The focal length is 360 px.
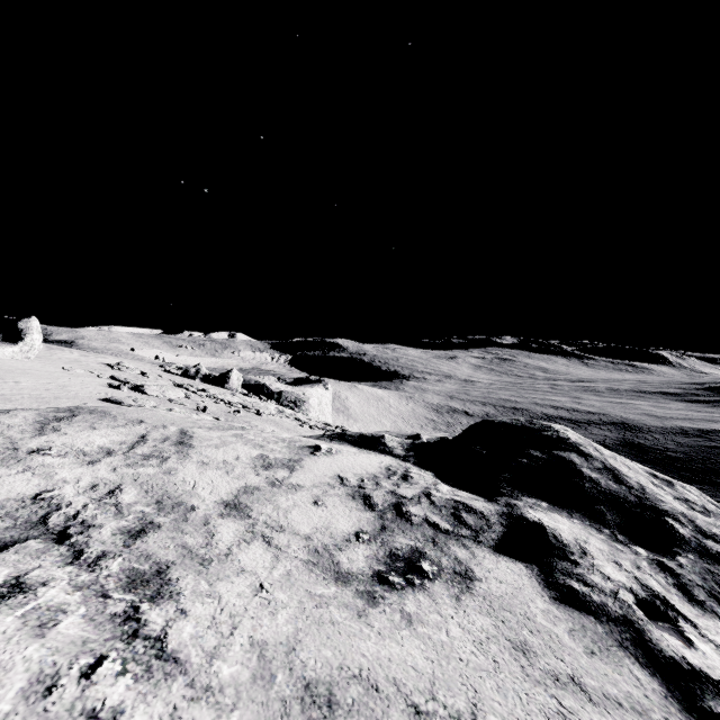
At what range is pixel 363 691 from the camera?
10.8 feet

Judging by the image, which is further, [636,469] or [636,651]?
[636,469]

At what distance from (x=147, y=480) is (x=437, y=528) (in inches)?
200

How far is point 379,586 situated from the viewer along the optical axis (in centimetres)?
472

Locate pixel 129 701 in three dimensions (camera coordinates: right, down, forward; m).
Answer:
(-1.72, 2.56, 2.70)

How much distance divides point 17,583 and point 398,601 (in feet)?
13.3

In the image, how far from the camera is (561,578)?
18.2 ft

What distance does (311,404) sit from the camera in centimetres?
4991

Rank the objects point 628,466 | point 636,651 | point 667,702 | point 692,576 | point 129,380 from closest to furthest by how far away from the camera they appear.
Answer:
1. point 667,702
2. point 636,651
3. point 692,576
4. point 628,466
5. point 129,380

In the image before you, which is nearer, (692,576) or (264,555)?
(264,555)

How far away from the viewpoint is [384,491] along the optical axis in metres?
7.34

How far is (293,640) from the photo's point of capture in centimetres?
363

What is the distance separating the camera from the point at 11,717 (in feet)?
7.92

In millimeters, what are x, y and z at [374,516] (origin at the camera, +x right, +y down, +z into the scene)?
(252, 2810, 6445)

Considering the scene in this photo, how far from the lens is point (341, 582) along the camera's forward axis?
15.6 feet

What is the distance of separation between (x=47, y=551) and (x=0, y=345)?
20.1 meters

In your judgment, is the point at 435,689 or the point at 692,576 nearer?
the point at 435,689

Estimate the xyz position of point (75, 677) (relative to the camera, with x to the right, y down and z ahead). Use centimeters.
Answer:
(-217, 242, 274)

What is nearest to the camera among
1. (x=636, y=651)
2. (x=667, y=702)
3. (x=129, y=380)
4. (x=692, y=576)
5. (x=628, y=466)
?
(x=667, y=702)

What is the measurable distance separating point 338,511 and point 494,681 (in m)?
3.28

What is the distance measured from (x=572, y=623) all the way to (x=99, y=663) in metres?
5.36

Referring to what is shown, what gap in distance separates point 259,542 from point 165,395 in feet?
59.5

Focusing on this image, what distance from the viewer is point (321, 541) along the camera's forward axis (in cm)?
548
